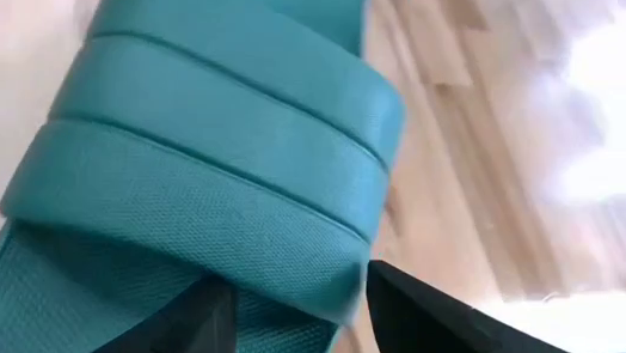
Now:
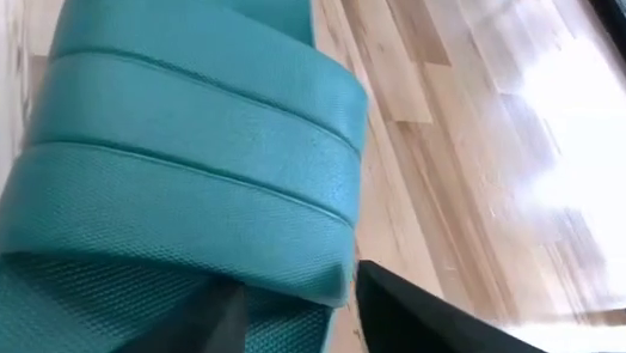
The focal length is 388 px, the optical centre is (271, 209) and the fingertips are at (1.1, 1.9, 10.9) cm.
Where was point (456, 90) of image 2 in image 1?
[497, 56]
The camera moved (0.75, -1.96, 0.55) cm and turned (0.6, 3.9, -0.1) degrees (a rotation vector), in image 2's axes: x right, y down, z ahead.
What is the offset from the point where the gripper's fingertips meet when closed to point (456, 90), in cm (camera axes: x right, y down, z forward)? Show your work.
Match in image 1: (497, 56)
Lens distortion: small
Corrected for the turn = (497, 56) rotated by (-0.6, -3.9, 0.1) degrees = (462, 66)
Disparity in y = 66 - 90 = -24 px
Pixels from centre = 66 - 209 = -143 px
Depth = (focal length * move down - pixels from centre * move ahead) / disparity = (388 * (-1.96) - (-143) * 0.55) / (-24) = (-760.48 - (-78.65)) / (-24) = -681.83 / (-24) = 28.4 cm
Right of the camera ~ 13.7 cm
Down from the camera ~ -8.8 cm
From the fingertips = (right, down, depth) - fingertips = (13.7, -8.8, 28.4) - (1.1, 1.9, 10.9) = (12.6, -10.7, 17.5) cm
Between the fingers? no
